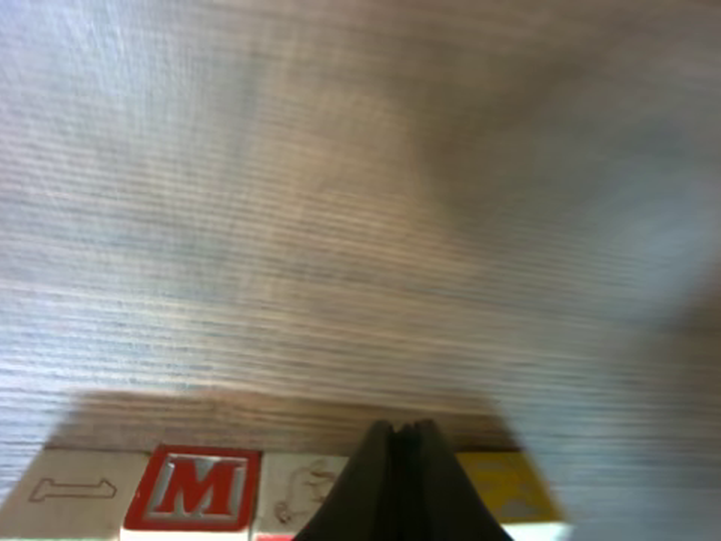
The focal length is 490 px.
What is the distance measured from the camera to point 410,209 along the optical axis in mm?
128

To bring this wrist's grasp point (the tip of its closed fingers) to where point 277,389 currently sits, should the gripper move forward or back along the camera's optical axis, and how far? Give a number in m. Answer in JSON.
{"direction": "forward", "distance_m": 0.050}

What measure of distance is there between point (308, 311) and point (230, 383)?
0.104ft

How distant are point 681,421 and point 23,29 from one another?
221 mm

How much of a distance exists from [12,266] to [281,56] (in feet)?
0.270

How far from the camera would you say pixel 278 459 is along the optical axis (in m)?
0.150

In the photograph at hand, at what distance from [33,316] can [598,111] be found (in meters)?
0.154

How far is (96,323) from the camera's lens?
132 mm

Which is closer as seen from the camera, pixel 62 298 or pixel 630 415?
pixel 62 298

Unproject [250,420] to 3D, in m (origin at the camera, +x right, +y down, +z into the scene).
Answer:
(-0.032, 0.044, 0.148)

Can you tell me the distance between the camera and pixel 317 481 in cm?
14.3

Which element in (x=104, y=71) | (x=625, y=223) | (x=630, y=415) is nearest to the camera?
(x=104, y=71)

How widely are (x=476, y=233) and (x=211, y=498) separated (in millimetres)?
100

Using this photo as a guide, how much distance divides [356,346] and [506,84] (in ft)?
0.266

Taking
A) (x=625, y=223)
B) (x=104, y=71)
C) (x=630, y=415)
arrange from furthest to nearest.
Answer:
1. (x=630, y=415)
2. (x=625, y=223)
3. (x=104, y=71)

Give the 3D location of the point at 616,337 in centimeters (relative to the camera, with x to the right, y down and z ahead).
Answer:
(8.2, 2.2, 14.9)

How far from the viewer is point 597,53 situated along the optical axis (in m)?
0.116

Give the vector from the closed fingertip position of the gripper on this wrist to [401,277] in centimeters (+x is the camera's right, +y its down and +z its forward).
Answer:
(0.4, -3.2, 4.0)

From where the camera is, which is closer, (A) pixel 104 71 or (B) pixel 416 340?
(A) pixel 104 71

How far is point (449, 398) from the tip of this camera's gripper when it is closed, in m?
0.061

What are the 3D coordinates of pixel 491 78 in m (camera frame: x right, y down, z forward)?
(0.032, -0.047, 0.117)

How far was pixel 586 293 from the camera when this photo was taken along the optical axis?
0.142 meters

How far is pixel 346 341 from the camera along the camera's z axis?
0.462 feet

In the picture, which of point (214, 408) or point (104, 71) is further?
point (214, 408)

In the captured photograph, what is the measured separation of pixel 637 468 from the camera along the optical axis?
0.566 feet

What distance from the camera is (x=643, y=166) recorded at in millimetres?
128

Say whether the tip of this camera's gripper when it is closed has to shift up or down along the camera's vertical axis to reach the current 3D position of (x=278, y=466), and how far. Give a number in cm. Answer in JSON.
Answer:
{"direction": "down", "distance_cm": 2.4}
